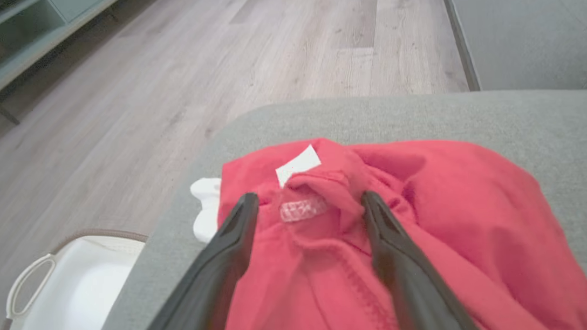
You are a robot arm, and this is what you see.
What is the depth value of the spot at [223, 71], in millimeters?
1081mm.

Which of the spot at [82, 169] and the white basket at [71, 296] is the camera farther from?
The spot at [82, 169].

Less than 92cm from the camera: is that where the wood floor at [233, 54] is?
No.

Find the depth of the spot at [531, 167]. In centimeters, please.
16.3cm.

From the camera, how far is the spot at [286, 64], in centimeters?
102.6cm.

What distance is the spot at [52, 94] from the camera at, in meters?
1.297m.

